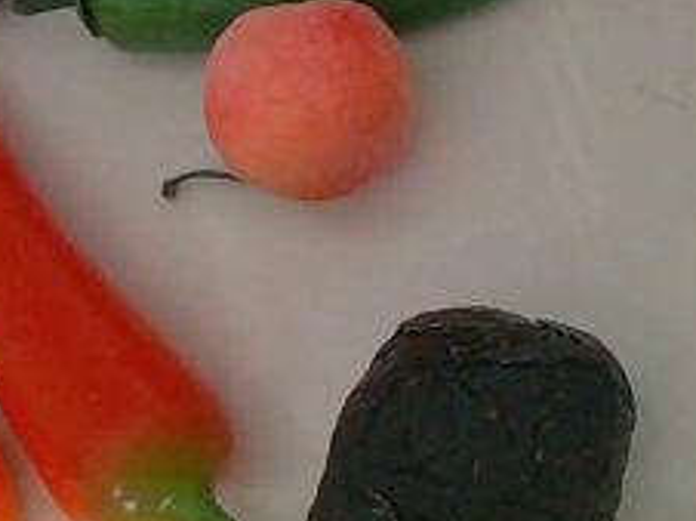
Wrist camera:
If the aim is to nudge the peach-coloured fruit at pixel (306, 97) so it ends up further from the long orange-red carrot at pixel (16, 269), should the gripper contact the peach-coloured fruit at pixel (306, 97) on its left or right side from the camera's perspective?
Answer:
left
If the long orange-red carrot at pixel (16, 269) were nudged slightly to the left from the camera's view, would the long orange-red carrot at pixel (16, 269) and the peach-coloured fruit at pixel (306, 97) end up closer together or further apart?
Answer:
further apart
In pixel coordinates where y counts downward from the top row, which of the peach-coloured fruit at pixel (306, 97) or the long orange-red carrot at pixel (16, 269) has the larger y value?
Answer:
the long orange-red carrot
